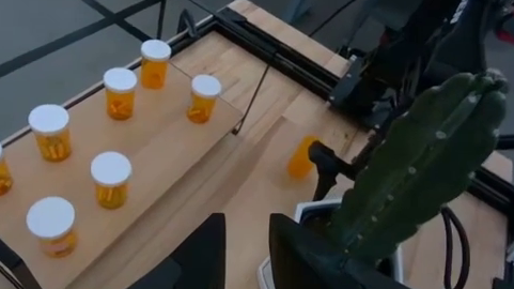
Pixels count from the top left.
the white cap at <109, 168> breadth ... 0.043m
range the white cap at <109, 168> to the cactus at <437, 146> ... 0.318m
shallower of the white cap at <109, 168> and the cactus ... the cactus
